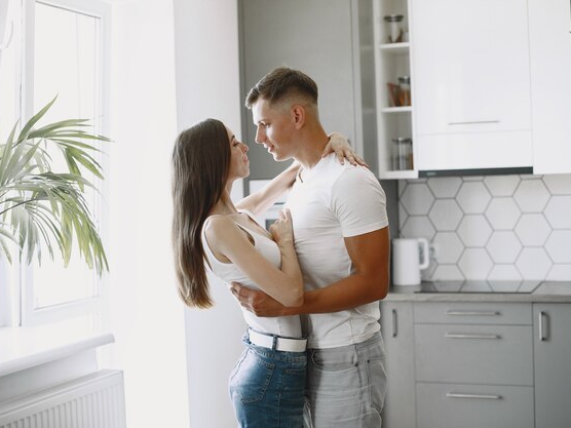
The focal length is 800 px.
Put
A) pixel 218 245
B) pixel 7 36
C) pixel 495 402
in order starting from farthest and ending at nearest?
pixel 495 402 → pixel 7 36 → pixel 218 245

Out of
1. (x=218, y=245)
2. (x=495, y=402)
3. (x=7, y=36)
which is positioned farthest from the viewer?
(x=495, y=402)

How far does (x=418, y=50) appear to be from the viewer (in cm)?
399

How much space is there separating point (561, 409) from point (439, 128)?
145 cm

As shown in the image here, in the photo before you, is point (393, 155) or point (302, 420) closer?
point (302, 420)

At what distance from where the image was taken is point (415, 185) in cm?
436

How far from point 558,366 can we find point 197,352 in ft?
5.40

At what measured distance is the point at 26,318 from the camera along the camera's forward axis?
3.25 metres

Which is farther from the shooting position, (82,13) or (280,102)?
(82,13)

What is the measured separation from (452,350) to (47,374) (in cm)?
188

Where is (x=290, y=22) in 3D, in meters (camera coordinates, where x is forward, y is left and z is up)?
(3.99, -0.02, 0.96)

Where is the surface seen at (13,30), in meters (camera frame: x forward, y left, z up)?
(3.17, 1.08, 0.73)

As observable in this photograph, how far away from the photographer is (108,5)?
3.64 metres

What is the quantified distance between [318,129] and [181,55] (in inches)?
55.0

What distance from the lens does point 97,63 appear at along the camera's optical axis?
3624 mm

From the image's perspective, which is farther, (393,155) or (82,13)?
(393,155)

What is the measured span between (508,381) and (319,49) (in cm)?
183

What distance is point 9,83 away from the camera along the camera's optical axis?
10.5ft

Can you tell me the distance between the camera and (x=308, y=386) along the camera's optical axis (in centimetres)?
227

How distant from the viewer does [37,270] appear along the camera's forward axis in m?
3.37

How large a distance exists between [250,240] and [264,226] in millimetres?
1846

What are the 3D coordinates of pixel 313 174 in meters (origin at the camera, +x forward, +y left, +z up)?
(2.37, -0.08, 0.12)

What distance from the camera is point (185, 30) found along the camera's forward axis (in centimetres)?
363
